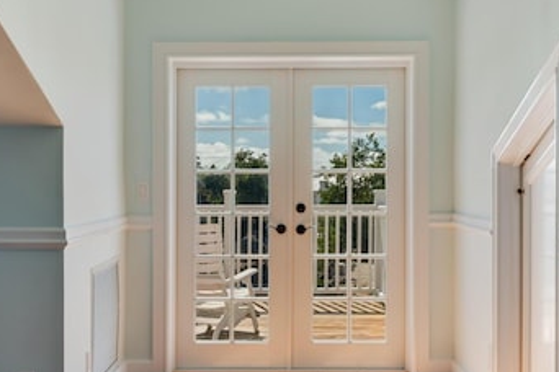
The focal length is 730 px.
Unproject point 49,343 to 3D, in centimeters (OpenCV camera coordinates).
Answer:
(-94, 65, 297)

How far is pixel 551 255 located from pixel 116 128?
7.89ft

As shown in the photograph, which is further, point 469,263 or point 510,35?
point 469,263

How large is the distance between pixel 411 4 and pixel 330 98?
719mm

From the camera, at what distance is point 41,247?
296cm

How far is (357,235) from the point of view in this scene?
4.42m

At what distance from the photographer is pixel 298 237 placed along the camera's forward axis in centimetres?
441

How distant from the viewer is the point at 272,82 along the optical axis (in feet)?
14.5

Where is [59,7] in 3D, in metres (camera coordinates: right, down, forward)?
(-0.93, -0.76, 3.12)

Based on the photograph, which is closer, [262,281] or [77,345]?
[77,345]

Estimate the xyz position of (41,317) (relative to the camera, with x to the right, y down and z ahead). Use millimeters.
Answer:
(-973, 539, 2970)

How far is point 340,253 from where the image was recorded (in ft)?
14.5

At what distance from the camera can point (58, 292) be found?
298 cm

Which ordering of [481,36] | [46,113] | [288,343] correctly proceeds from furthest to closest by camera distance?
1. [288,343]
2. [481,36]
3. [46,113]

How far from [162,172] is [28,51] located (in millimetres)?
1604

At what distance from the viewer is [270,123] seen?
4420 mm

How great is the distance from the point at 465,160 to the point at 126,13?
210 centimetres

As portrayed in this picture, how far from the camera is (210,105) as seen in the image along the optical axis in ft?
14.5

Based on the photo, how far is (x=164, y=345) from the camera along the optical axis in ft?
13.9

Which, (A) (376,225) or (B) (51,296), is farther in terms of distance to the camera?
(A) (376,225)

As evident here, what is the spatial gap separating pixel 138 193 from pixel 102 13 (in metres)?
1.04

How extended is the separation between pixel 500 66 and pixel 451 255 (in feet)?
4.30

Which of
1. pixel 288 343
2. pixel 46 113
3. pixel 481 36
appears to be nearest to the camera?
pixel 46 113
